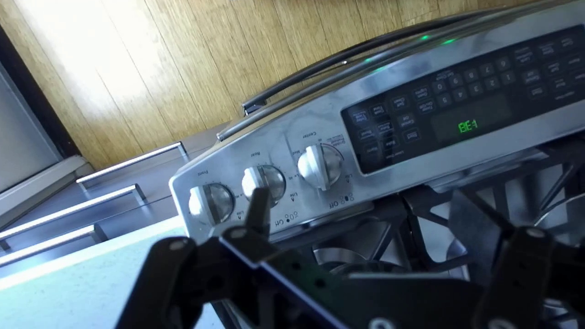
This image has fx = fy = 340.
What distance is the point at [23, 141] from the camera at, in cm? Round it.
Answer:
Roughly 132cm from the viewpoint.
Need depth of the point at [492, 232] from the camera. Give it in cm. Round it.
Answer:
The depth is 13cm.
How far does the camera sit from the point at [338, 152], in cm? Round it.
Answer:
The depth is 40cm.
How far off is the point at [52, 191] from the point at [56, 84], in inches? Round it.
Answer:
Best guess: 18in.
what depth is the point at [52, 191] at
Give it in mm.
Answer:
About 1289mm from the camera.
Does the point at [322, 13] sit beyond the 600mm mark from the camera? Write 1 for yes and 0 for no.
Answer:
1
